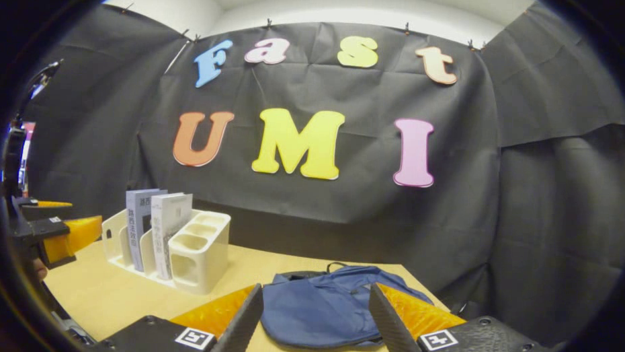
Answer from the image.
Along the viewing direction, how far away is the point at (311, 124)?
(A) 1533 mm
(B) 895 mm
(B)
For the point at (265, 133) and the point at (208, 224), which is farther from the camera?
(A) the point at (208, 224)
(B) the point at (265, 133)
(B)
How far away from the viewer does the point at (330, 48) sit?
(A) 946 mm
(B) 8427 mm
(C) 1961 mm
(D) 4065 mm
(A)
Can you tell how far the point at (355, 313) is from the camera?
(A) 335 mm
(B) 701 mm
(A)
Camera distance of the point at (482, 178)?
(A) 1442 mm
(B) 1022 mm
(C) 2033 mm
(D) 725 mm
(D)
